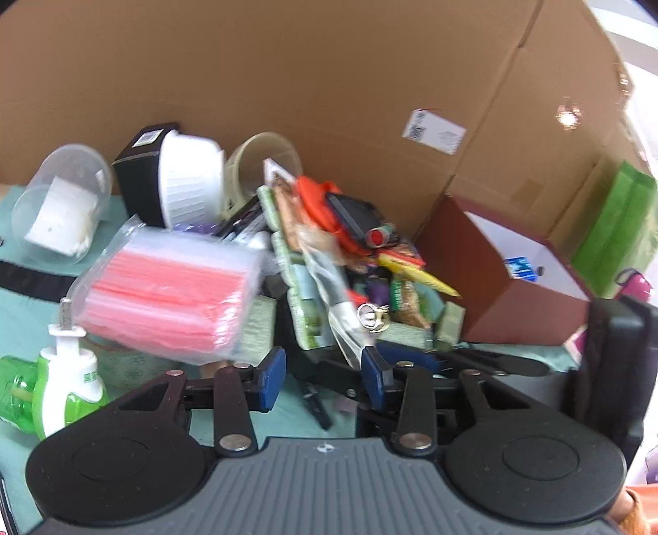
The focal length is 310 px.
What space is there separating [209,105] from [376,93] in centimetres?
17.7

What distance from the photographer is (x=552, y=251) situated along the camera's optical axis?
1.525 feet

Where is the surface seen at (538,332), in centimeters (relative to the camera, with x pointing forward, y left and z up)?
(35.1, -30.4, -7.7)

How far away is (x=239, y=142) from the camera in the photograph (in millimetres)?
302

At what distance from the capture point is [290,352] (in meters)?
0.206

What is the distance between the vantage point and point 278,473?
0.166 feet

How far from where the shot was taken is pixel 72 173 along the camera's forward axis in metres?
0.210

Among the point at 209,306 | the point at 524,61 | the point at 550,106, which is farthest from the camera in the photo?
the point at 550,106

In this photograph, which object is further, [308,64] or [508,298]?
[508,298]

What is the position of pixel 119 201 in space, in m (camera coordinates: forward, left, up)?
(0.296, 0.244, 0.091)

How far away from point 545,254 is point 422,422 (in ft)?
1.913

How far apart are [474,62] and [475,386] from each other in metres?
0.360

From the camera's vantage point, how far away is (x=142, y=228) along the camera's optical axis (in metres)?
0.185

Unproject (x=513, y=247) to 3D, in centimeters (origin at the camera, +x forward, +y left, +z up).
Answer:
(47.8, -34.4, 5.6)

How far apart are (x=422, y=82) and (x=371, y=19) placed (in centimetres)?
9.3

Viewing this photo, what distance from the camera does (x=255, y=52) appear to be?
23.4cm

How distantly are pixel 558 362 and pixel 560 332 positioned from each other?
49 mm

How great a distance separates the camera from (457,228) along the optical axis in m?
0.364

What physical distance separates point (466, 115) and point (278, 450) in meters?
0.398

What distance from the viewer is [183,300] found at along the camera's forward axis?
5.94 inches

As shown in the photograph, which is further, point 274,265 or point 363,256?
point 363,256

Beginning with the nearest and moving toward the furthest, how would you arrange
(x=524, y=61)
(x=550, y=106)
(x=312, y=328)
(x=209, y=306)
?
(x=209, y=306), (x=312, y=328), (x=524, y=61), (x=550, y=106)
